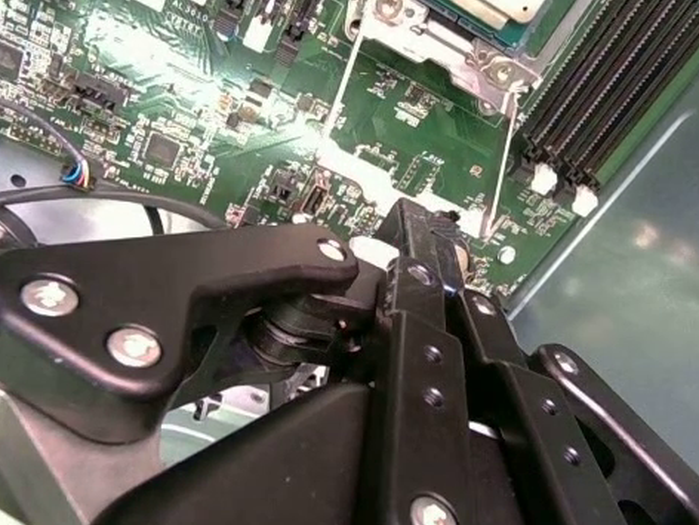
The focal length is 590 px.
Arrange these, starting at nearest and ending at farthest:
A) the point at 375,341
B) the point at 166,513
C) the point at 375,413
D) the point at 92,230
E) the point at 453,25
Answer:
the point at 166,513 < the point at 375,413 < the point at 375,341 < the point at 453,25 < the point at 92,230

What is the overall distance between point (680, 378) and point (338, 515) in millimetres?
148

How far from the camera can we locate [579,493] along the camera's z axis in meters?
0.077

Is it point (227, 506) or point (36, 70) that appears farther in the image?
point (36, 70)

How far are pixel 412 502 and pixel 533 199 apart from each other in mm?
197

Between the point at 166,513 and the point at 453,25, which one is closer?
the point at 166,513

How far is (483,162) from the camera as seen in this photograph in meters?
0.231

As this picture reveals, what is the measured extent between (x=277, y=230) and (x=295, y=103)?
0.116m

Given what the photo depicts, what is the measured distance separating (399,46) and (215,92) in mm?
69

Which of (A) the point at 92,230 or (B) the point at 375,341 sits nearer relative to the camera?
(B) the point at 375,341

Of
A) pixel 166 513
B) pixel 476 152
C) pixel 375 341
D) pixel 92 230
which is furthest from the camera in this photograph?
pixel 92 230

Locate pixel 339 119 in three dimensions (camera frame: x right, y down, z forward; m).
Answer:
(-0.003, -0.053, 0.220)

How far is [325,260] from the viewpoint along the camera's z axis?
11.1 cm

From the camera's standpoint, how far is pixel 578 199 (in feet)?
0.735

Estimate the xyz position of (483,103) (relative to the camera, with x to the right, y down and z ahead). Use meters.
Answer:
(0.050, -0.059, 0.217)

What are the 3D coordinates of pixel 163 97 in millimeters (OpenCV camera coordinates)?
(-67, -59, 214)

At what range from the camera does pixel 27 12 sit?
0.646 feet

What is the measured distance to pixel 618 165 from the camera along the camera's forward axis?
22.9cm

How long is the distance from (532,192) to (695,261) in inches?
2.81

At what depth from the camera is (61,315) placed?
7.0cm

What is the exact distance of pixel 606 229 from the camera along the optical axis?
231mm

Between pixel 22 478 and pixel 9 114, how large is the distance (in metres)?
0.187

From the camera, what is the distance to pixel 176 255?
9.1cm
